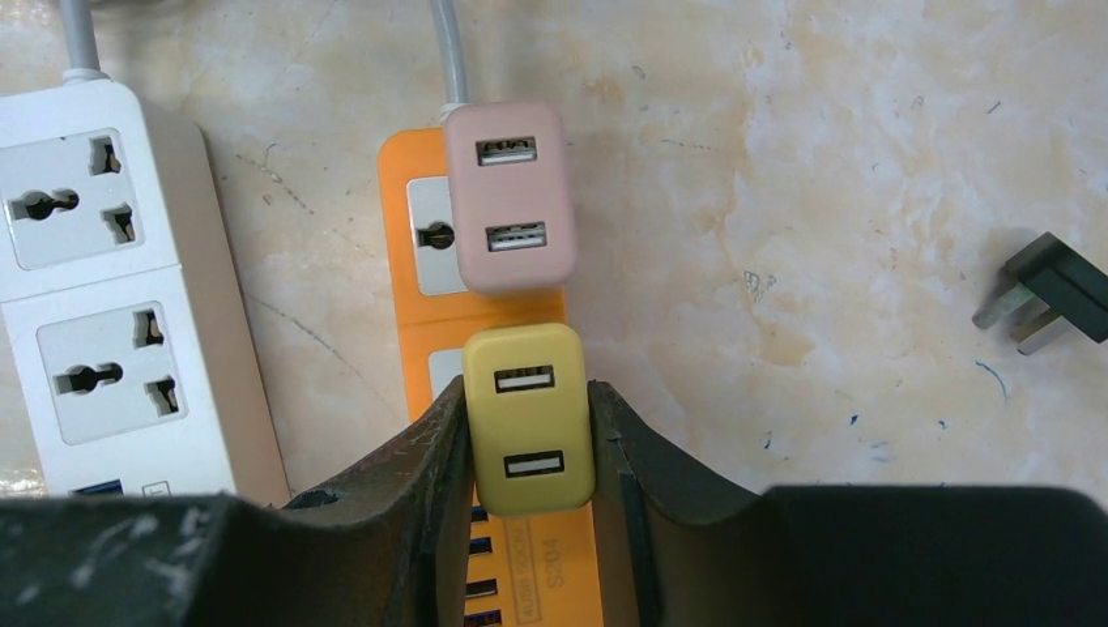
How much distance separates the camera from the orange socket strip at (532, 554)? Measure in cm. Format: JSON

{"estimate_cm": 16.4}

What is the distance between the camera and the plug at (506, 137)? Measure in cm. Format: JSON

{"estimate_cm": 11.8}

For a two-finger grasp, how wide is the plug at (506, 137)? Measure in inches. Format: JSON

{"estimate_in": 1.0}

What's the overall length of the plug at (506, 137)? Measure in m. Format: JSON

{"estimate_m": 0.039}

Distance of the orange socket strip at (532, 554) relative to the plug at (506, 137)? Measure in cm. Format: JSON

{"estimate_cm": 11.6}

